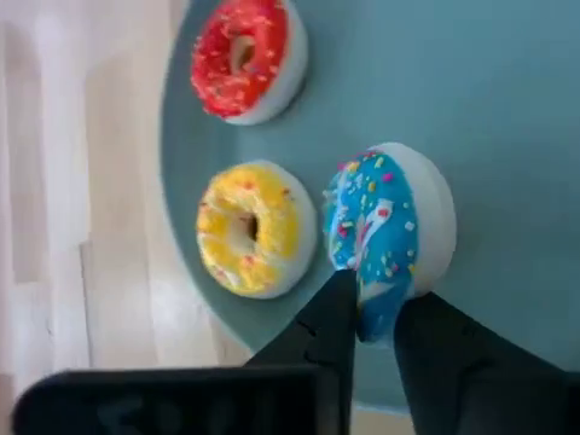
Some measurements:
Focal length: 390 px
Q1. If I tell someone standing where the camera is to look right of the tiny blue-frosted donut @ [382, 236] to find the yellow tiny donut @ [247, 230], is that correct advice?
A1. no

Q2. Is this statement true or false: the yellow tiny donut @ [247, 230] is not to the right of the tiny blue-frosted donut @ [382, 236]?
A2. true

